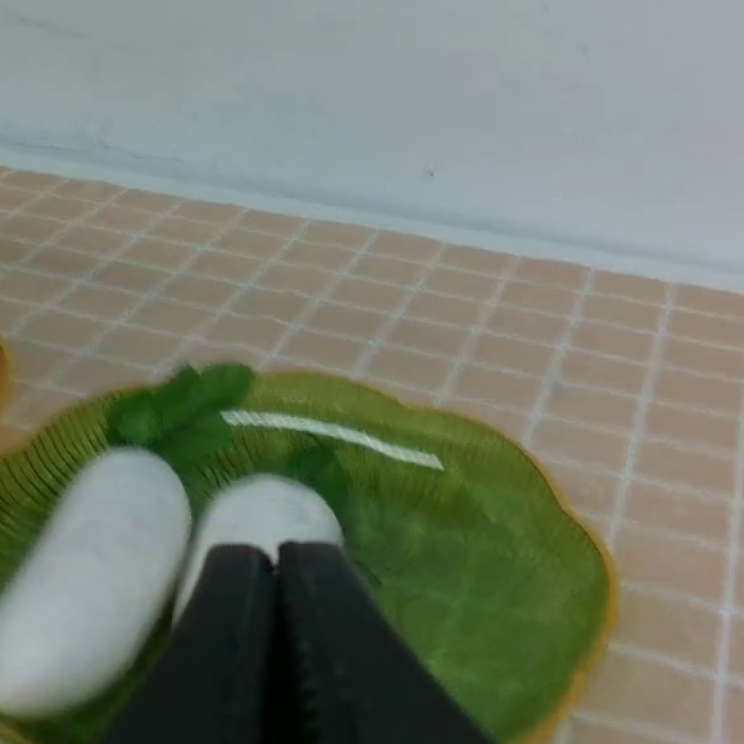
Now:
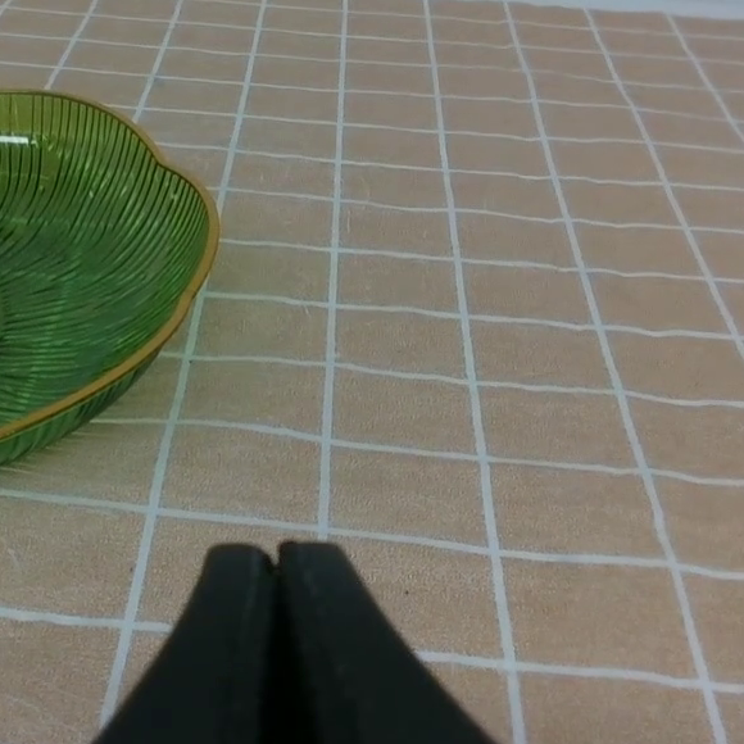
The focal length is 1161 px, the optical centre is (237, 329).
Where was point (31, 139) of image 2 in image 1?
[439, 458]
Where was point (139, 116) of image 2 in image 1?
[534, 424]
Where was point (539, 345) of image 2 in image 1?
out of view
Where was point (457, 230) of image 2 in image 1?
out of view
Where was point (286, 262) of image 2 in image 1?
[675, 618]
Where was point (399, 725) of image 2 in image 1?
on the gripper
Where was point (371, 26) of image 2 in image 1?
out of view
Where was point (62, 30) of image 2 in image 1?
[466, 317]
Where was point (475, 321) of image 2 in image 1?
out of view
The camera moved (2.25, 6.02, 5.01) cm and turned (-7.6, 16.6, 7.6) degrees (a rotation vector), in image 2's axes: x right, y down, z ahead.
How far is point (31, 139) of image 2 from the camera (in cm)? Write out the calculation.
In image 1: (439, 458)
Lens distortion: small
Corrected for the turn = (439, 458) rotated by (7.6, -16.6, -7.6) degrees = (105, 297)
Shift in y = 297 - 139 = 158 px
Pixels from centre = 297 - 329 = -32 px
Depth = (focal length · move down - pixels from centre · move ahead) / shift = (1161 · 6.02 - (-32) · 5.01) / 158 = (6989.22 - (-160.32)) / 158 = 7149.54 / 158 = 45.3 cm
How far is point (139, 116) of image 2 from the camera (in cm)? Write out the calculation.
In image 1: (534, 424)
Lens distortion: small
Corrected for the turn = (534, 424) rotated by (7.6, -16.6, -7.6) degrees = (191, 252)
Shift in y = 252 - 116 = 136 px
Pixels from centre = 252 - 329 = -77 px
Depth = (focal length · move down - pixels from centre · move ahead) / shift = (1161 · 6.02 - (-77) · 5.01) / 136 = (6989.22 - (-385.77)) / 136 = 7374.99 / 136 = 54.2 cm
